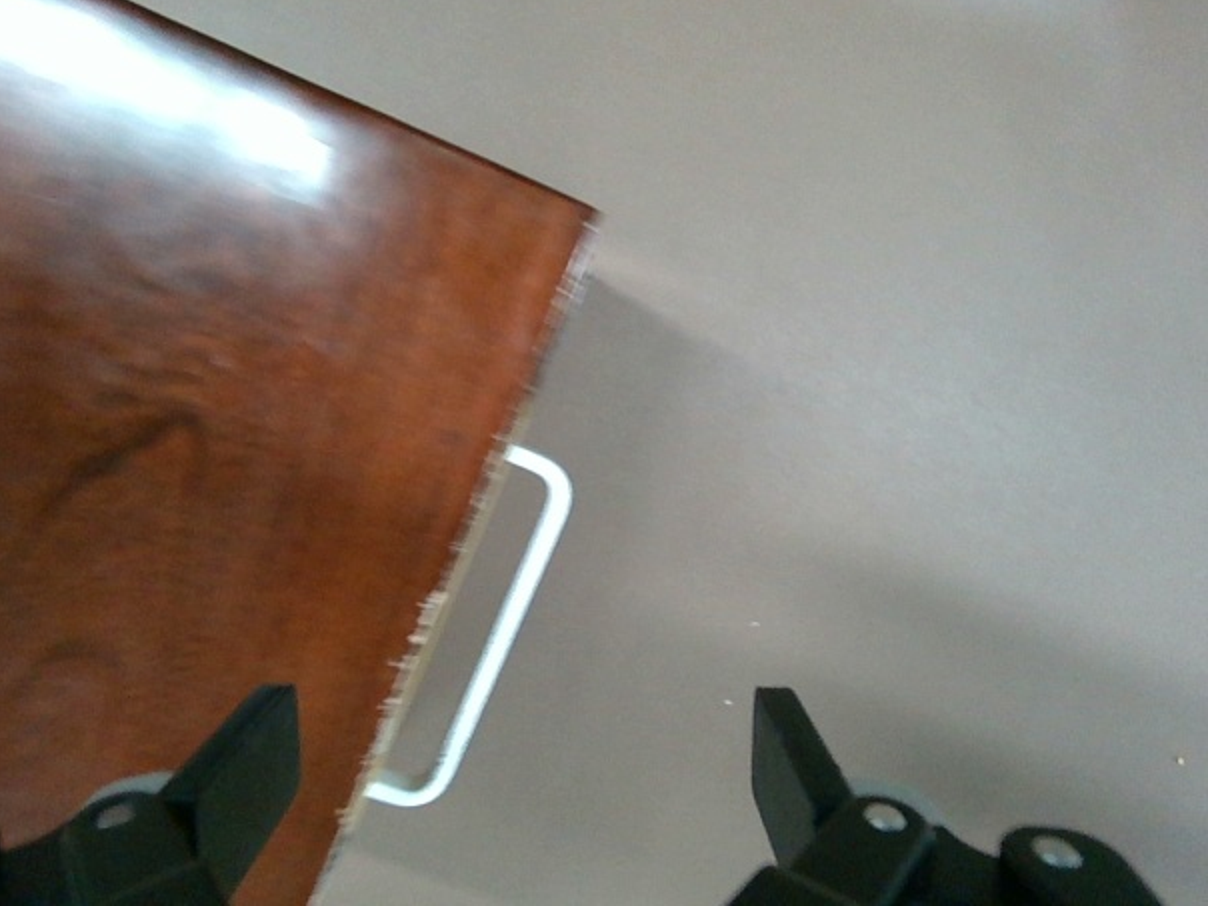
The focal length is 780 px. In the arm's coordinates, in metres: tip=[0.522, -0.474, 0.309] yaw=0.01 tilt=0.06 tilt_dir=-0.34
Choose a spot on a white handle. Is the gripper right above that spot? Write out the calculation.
White handle: at (419, 791)
Going straight down, the gripper lands at: (528, 480)
Error right in the picture ≈ -0.076 m
Error up in the picture ≈ -0.204 m
Picture right, in the arm's axes = (cos(yaw), sin(yaw)) = (cos(0.01), sin(0.01)) = (1.000, 0.010)
Picture up, in the arm's axes = (-sin(yaw), cos(yaw)) = (-0.010, 1.000)
Move = error right × picture right + error up × picture up = -0.076 × (1.000, 0.010) + (-0.204) × (-0.010, 1.000) = (-0.074, -0.205) m
New position = tip + move = (0.522, -0.474) + (-0.074, -0.205) = (0.448, -0.679) m
Length of the move = √((-0.074)² + (-0.205)²) = 0.218 m
Lined up (within 0.02 m)? 0.218 ≥ 0.02, so no
